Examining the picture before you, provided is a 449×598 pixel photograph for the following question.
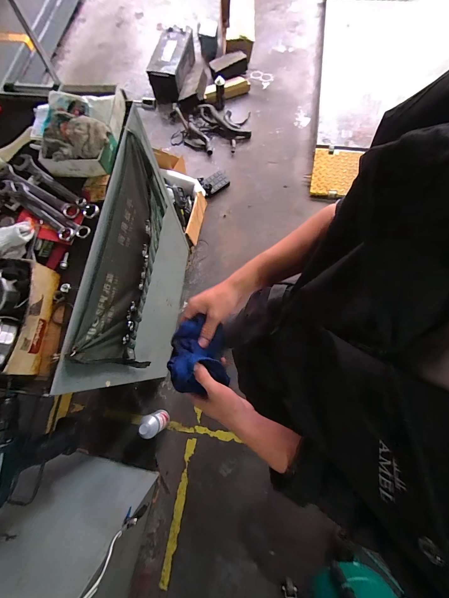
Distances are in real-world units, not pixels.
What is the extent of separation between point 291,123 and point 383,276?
216.4 cm

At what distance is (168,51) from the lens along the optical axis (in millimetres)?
1909

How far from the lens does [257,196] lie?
1697 mm

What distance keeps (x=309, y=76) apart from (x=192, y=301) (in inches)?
96.87

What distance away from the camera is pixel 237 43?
1.929m

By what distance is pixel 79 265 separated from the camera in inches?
20.67

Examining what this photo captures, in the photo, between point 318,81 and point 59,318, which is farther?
point 318,81

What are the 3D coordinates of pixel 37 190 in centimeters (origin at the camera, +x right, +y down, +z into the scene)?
(-42.7, -24.9, 56.9)

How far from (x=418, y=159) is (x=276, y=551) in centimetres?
163.7

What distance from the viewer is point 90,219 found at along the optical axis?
543mm

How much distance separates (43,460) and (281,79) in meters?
2.632

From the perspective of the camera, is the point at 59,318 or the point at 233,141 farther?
the point at 233,141

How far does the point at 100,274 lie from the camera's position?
1.809ft

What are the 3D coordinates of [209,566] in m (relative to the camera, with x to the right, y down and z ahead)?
(-0.072, 1.302, 1.210)

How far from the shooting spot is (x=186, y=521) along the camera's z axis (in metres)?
1.250

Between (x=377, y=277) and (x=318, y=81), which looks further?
(x=318, y=81)

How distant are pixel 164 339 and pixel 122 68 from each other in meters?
2.195

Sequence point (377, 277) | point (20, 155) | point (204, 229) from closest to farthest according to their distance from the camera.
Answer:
point (377, 277), point (20, 155), point (204, 229)

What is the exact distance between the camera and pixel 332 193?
165.1 centimetres

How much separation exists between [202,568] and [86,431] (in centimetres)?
87.1

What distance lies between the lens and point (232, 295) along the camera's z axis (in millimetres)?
437

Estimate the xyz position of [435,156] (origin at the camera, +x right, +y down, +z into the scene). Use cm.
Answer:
(12.6, -8.5, 14.8)

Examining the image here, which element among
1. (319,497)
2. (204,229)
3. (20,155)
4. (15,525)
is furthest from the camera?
(204,229)
